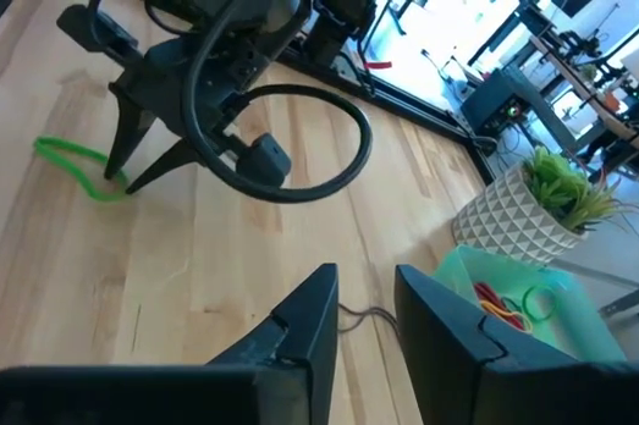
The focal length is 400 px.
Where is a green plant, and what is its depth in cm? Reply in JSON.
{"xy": [579, 202], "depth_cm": 47.8}
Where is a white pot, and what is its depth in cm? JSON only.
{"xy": [503, 225], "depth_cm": 50.3}
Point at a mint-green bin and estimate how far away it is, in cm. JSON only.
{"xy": [574, 330], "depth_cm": 54.4}
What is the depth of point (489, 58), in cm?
412.3
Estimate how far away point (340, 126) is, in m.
0.587
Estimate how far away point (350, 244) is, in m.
0.438
